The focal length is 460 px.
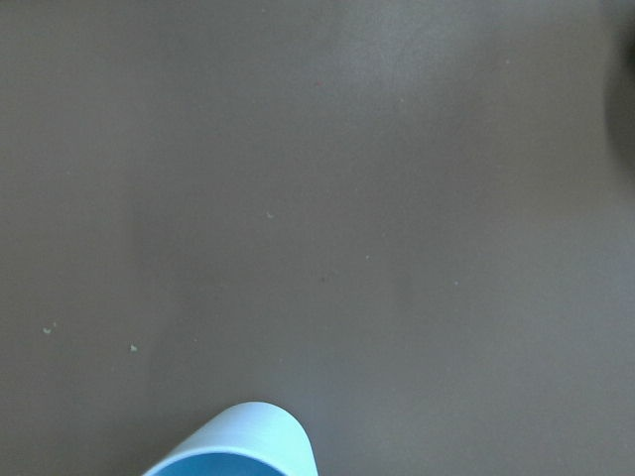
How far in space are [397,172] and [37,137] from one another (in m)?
0.19

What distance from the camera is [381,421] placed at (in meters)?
0.23

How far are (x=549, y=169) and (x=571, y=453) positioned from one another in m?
0.15

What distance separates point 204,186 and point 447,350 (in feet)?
0.50

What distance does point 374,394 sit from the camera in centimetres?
23.5

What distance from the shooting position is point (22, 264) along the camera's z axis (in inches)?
9.50

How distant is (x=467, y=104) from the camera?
0.24 meters

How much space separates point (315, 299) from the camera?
238 millimetres

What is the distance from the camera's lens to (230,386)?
0.777ft

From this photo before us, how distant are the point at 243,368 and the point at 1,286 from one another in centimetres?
13.5

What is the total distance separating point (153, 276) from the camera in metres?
0.24

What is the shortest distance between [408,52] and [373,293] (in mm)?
128

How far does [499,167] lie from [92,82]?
0.721ft

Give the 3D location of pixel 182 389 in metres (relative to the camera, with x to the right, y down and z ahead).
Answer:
(-0.071, 0.079, 0.237)

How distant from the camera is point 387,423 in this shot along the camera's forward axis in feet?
0.77

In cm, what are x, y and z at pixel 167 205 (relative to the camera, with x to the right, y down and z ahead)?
(-8.0, -1.6, 24.1)

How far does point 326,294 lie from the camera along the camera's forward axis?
238mm

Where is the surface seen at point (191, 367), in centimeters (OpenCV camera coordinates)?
(-6.6, 6.8, 23.8)
